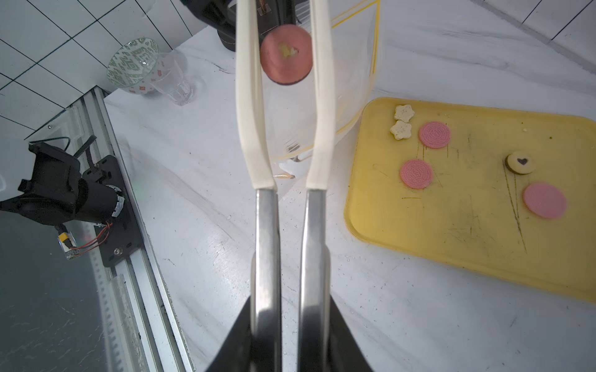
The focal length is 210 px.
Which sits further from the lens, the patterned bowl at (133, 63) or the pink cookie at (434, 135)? the patterned bowl
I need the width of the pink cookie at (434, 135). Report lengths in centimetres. 4.6 cm
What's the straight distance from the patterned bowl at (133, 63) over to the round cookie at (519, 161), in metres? 0.684 m
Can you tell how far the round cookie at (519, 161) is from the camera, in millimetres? 282 mm
